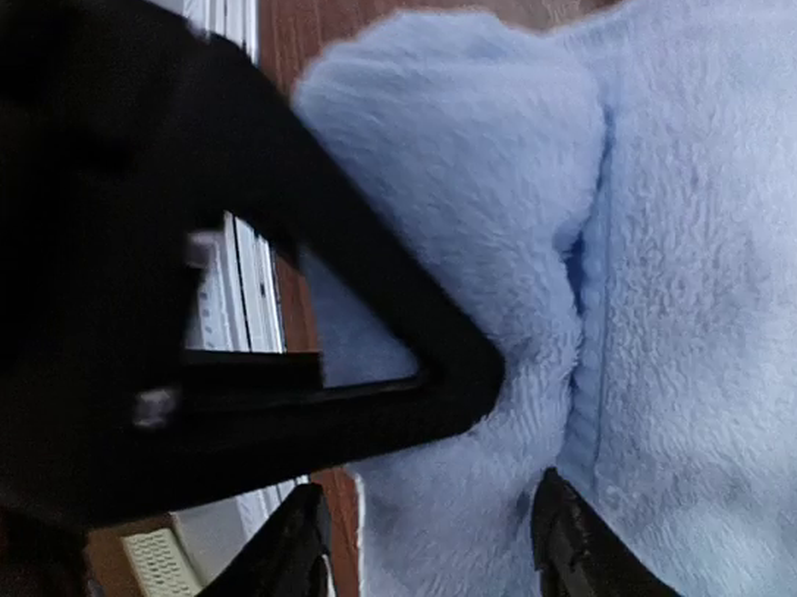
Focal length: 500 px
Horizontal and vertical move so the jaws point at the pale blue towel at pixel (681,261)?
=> Right: 52mm and up: 45mm
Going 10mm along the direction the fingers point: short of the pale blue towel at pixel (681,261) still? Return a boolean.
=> True
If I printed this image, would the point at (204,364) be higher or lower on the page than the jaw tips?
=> Higher
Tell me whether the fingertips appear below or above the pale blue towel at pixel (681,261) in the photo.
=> Below
